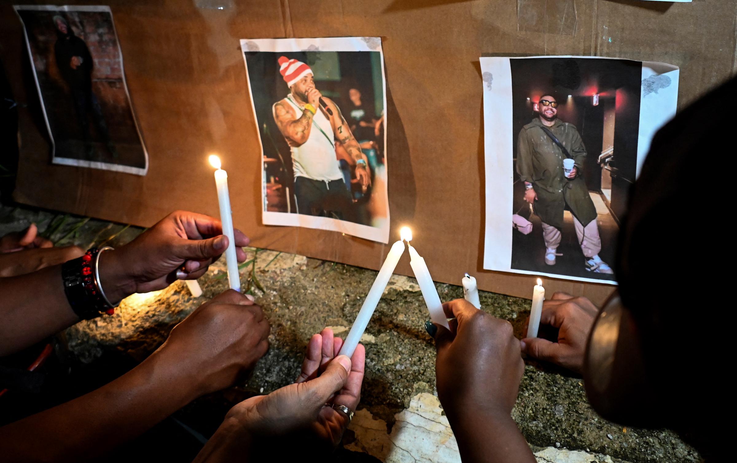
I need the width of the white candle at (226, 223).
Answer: 0.013m
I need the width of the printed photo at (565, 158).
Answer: 0.184m
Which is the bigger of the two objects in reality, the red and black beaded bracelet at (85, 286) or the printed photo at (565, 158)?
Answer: the printed photo
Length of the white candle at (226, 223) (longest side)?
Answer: 0.170m
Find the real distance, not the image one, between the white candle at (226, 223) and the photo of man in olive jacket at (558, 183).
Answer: 0.409m
